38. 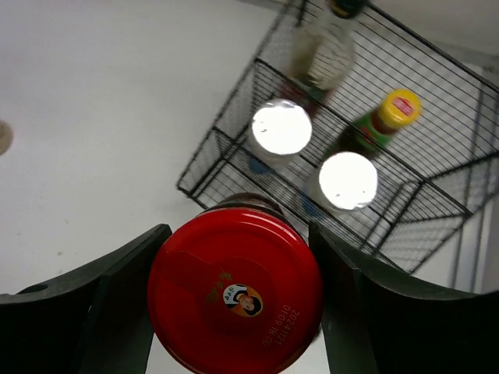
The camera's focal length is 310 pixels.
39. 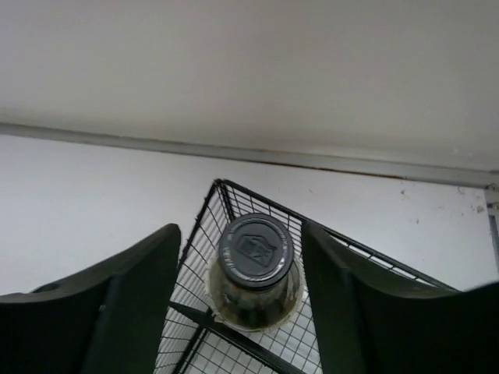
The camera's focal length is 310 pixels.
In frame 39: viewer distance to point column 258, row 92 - 0.378m
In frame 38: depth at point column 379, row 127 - 0.284m
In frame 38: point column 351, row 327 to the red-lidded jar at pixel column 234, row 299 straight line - 0.039m
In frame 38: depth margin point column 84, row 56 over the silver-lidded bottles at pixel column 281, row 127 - 0.212m
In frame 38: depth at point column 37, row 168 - 0.471m
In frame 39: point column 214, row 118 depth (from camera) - 0.439m
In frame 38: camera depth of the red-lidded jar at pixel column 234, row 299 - 0.103m
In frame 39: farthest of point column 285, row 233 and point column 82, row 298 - point column 285, row 233
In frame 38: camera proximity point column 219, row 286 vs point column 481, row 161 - point column 219, row 286
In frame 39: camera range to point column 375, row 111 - 0.379m
